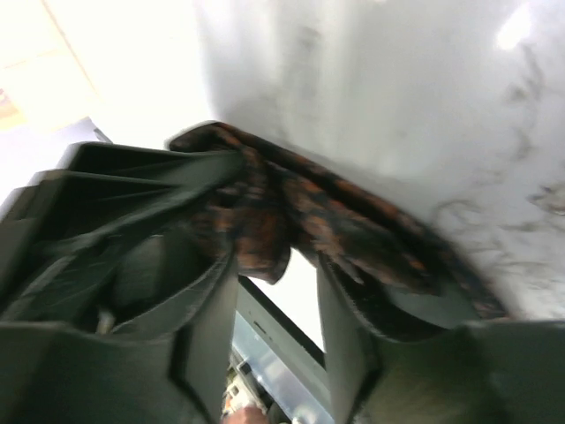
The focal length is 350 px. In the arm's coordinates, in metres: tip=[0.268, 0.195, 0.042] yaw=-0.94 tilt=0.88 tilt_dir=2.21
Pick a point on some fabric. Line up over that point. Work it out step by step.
Fabric: at (287, 202)
Spot straight below the gripper: (310, 236)
Offset right in the image ≈ -0.017 m
Offset up in the image ≈ 0.009 m
Image right, in the arm's axes = (cos(yaw), sin(yaw)) = (cos(-0.94), sin(-0.94)) = (0.590, -0.808)
Image up, in the arm's axes = (-sin(yaw), cos(yaw)) = (0.808, 0.590)
Move = offset right × image right + offset up × image up = -0.017 × (0.590, -0.808) + 0.009 × (0.808, 0.590) = (-0.003, 0.019) m
New position = tip + move = (0.268, 0.195) + (-0.003, 0.019) = (0.265, 0.214) m
Distance to move = √((-0.003)² + 0.019²) = 0.019 m
Lined up already (within 0.02 m)? 0.019 < 0.02, so yes
